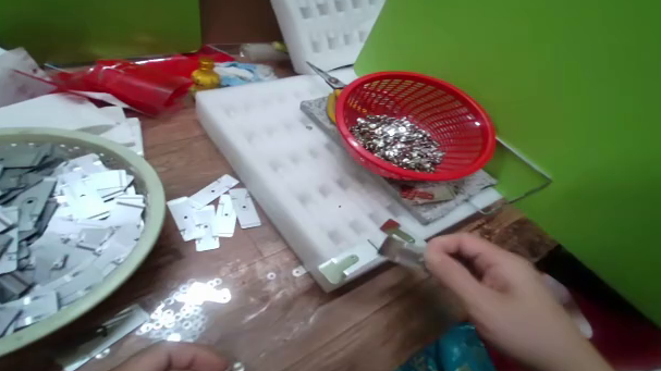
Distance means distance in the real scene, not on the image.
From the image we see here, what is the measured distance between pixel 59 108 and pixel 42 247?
8.66 inches

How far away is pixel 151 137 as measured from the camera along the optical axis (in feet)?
1.421

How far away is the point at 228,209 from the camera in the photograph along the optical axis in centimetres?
39.4

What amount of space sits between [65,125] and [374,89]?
343 millimetres

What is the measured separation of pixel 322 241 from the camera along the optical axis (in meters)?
0.334

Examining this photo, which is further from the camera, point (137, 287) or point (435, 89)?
point (435, 89)

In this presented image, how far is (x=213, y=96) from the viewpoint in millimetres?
424

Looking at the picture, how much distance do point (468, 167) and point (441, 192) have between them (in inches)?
2.52

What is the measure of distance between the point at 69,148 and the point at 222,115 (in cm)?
15.9

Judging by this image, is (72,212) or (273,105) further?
(273,105)

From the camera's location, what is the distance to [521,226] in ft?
1.564

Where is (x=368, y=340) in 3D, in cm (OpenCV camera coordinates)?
(3.6, 18.9, 34.4)

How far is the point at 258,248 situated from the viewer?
0.379 metres

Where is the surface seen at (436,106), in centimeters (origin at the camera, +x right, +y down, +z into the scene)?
(12.7, -12.6, 39.6)

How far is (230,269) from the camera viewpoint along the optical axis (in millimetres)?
359

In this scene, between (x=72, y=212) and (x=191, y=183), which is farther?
(x=191, y=183)

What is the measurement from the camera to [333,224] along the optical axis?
1.141 feet

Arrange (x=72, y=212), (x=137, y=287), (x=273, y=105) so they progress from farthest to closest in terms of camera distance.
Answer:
(x=273, y=105), (x=137, y=287), (x=72, y=212)

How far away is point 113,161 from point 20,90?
0.726 ft

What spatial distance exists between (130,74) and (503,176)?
48.3 cm

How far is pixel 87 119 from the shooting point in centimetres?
37.5

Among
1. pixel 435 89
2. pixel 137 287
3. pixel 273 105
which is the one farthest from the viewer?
pixel 273 105

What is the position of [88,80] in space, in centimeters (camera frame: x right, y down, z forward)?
(-30.5, -17.6, 41.5)
